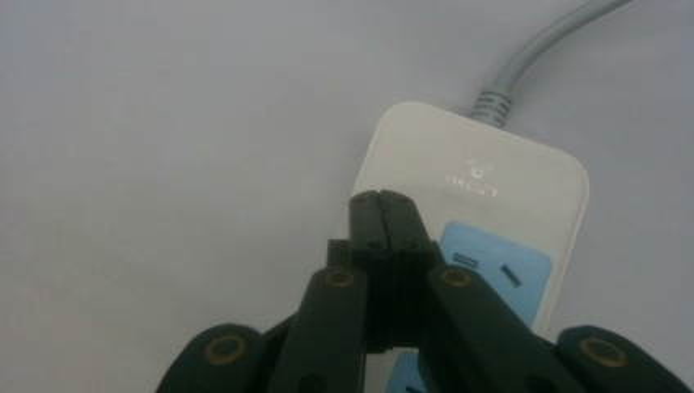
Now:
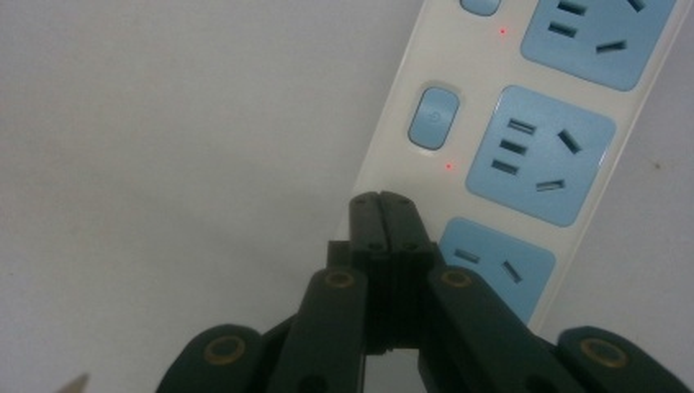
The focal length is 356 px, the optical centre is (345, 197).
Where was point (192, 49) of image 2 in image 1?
[115, 260]
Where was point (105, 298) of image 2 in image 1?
out of view
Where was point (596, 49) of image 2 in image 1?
hidden
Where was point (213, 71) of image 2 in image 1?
[134, 282]
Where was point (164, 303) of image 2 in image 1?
out of view
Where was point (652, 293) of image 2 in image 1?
out of view
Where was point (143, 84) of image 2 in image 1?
[61, 292]
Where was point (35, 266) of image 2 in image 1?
out of view
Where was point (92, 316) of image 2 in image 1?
out of view
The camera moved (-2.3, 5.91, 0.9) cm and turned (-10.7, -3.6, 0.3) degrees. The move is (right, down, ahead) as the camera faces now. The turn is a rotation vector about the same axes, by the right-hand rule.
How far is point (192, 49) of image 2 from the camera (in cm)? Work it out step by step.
Same point in image 1: (115, 260)
Lens distortion: small
With the camera's turn undone = (115, 260) rotated by (10.7, 3.6, -0.3) degrees = (149, 193)
Disparity in y = 193 - 49 = 144 px
Pixels from centre = 193 - 197 = -4 px
Depth = (focal length * move down - pixels from centre * move ahead) / disparity = (356 * 5.91 - (-4) * 0.9) / 144 = (2103.96 - (-3.6)) / 144 = 2107.56 / 144 = 14.6 cm
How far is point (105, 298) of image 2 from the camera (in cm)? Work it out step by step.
Same point in image 1: out of view, so can't triangulate
Depth ~ 15.8 cm
